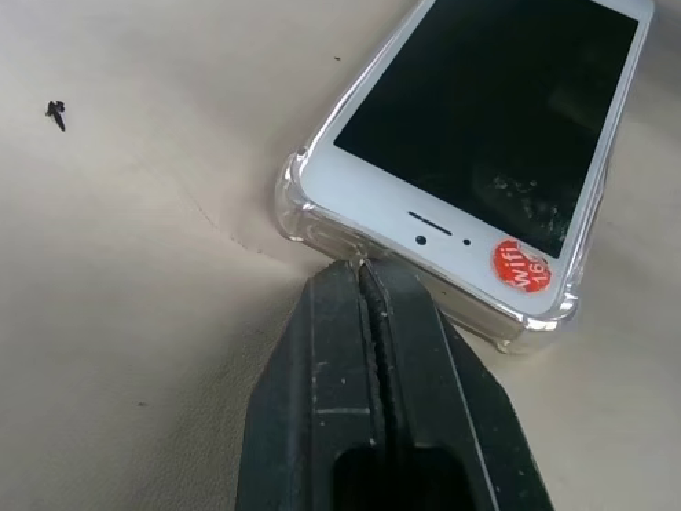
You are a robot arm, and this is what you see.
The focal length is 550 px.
Is point (6, 276) less than 0.059 meters from the camera?

No.

camera to the red sticker at (520, 265) distance pls
(Unit: meters) Number only.

0.105

Ranking point (574, 475) and point (483, 134) by distance from the camera, which comes out farther?

point (483, 134)

how far away is point (156, 249) from the camera in this shot
(Unit: meters) Number only.

0.100

Range to point (182, 397) (meters)? Number only.

0.087

Find the depth of point (468, 227). (Unit: meters) Number only.

0.107

